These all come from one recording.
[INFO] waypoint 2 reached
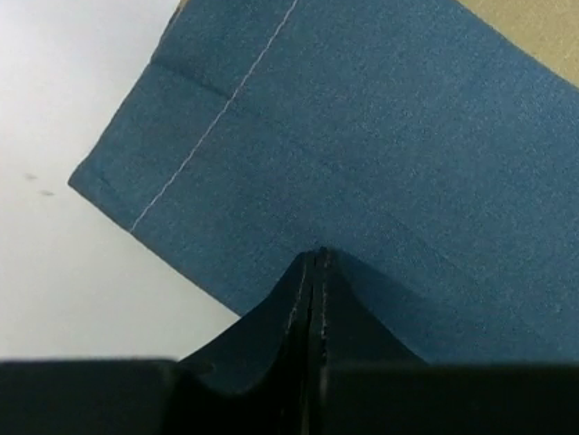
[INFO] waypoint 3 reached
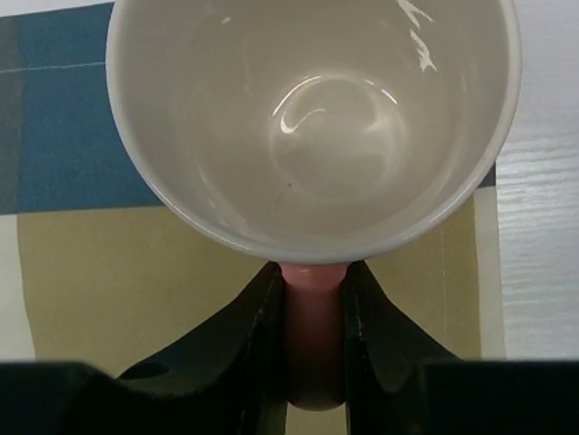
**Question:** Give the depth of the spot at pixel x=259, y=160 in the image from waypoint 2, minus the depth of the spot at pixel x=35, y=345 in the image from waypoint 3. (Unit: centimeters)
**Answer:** -8.5 cm

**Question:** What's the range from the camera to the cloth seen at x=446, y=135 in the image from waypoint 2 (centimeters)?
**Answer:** 13.0 cm

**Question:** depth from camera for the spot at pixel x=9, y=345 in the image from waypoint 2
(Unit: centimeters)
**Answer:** 18.2 cm

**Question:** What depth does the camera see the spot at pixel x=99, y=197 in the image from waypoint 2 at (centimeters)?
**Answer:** 15.9 cm

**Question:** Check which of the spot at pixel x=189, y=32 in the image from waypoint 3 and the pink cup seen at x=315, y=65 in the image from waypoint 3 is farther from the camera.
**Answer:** the pink cup seen at x=315, y=65 in the image from waypoint 3

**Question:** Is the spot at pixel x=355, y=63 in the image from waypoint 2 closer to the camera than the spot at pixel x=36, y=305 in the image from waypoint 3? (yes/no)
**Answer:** yes

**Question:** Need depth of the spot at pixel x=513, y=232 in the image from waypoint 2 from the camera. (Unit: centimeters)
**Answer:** 12.9 cm

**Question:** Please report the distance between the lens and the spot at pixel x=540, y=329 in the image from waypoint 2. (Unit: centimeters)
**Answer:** 12.9 cm

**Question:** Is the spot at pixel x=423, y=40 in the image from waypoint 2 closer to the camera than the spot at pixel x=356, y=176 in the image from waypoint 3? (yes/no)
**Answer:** yes

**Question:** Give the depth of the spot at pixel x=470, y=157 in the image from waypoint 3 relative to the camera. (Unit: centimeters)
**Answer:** 11.2 cm

